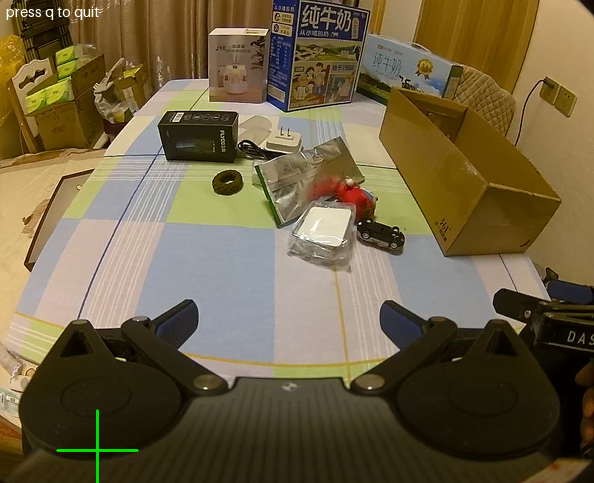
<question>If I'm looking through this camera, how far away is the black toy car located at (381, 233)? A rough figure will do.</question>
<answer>It's about 344 millimeters away.</answer>
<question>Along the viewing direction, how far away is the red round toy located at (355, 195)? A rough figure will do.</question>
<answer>Depth: 359 millimeters.</answer>
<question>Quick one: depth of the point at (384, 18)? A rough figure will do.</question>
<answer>841 millimeters or so.</answer>
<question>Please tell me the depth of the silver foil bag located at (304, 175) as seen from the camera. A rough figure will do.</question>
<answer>It's about 365 millimeters away.</answer>
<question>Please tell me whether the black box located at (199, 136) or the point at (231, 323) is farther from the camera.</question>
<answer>It would be the black box located at (199, 136).</answer>
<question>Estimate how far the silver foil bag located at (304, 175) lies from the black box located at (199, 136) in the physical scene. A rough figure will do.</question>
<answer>Around 188 millimeters, point to point.</answer>
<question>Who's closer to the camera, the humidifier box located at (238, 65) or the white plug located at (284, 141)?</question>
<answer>The white plug, by the look of it.</answer>
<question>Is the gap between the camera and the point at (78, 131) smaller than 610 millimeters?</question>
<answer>no</answer>
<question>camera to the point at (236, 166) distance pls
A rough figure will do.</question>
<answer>Its depth is about 451 millimeters.</answer>
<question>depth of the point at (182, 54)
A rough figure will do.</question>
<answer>About 1354 millimeters from the camera.</answer>
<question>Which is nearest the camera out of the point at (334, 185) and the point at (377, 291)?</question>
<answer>It's the point at (377, 291).</answer>
